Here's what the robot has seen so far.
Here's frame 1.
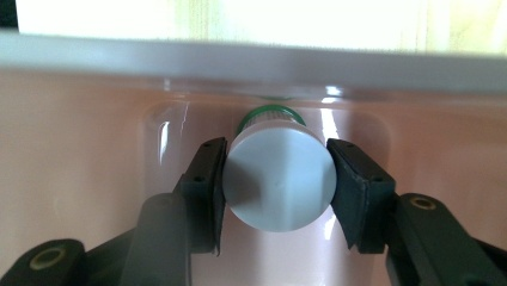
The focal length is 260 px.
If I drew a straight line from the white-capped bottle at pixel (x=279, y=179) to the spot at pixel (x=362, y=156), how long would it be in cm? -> 2.9 centimetres
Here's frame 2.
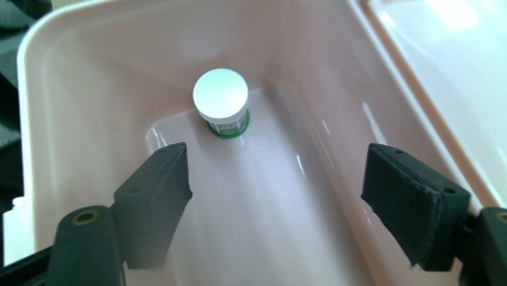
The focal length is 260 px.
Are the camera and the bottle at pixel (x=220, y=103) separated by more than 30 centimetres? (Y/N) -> N
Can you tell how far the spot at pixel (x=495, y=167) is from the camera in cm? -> 21.7 centimetres
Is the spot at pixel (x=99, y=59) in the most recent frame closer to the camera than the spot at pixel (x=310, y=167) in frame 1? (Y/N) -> N
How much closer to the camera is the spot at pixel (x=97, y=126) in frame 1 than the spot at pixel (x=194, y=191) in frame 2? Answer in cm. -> 6.7 centimetres
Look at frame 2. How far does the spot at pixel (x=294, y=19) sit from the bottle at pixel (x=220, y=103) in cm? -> 7.9 centimetres
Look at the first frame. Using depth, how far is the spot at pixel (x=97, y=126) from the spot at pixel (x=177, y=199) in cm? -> 11.7 centimetres
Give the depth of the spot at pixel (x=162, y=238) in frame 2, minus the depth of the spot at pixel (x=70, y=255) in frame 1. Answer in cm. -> 2.1 centimetres
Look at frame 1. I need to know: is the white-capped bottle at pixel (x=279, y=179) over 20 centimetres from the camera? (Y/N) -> N
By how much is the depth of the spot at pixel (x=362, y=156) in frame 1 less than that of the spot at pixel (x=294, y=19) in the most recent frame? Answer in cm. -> 9.9 centimetres
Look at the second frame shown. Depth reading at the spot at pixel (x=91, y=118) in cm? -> 15.9 centimetres
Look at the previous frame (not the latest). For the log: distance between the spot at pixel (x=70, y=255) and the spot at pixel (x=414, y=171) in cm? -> 16.2 centimetres
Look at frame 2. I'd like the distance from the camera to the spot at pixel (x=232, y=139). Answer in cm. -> 23.6 centimetres
